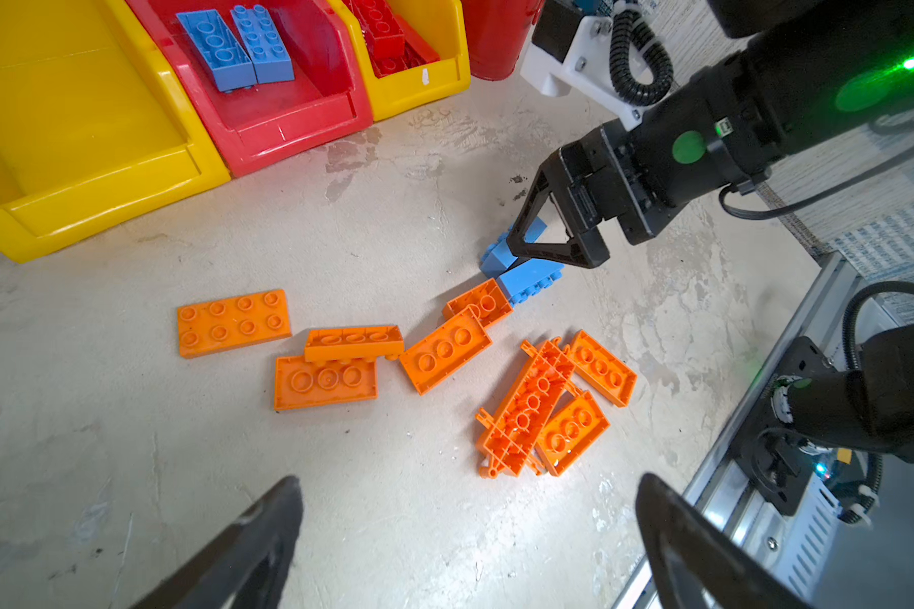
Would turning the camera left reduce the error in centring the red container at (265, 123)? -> Yes
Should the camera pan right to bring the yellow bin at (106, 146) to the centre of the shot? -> No
